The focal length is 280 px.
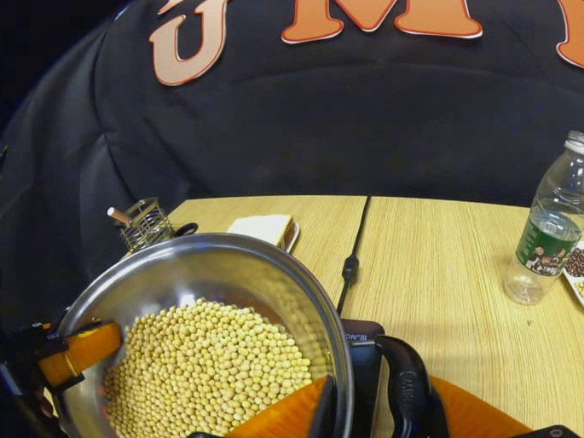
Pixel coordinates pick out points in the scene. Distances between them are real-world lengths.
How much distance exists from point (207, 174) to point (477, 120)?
0.62 m

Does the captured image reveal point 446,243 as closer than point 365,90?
Yes

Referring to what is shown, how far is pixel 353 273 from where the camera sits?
31.6 cm

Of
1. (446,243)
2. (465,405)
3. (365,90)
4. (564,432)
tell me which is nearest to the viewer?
(564,432)

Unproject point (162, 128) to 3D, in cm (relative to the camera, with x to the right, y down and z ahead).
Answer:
(-36.0, -27.8, 63.3)

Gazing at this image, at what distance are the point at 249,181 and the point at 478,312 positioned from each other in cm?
56.3

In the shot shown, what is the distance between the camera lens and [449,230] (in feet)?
1.24

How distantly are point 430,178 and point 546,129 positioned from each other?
282 millimetres

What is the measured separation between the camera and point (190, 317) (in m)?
0.24

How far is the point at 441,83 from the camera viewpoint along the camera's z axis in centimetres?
38.6

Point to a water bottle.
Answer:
(555, 221)

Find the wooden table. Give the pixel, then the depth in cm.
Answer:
[472, 323], 22.4 cm

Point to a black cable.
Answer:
[350, 273]

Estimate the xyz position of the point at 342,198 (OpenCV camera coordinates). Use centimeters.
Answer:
(9.8, -4.8, 53.7)

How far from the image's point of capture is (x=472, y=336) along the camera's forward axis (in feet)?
0.69

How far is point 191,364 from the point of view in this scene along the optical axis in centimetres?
19.3

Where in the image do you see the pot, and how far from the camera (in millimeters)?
(201, 247), 231 millimeters

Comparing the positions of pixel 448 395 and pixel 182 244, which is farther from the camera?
pixel 182 244

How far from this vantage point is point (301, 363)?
17.3 centimetres

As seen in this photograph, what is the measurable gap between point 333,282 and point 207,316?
16.7 centimetres

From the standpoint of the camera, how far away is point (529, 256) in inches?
7.82
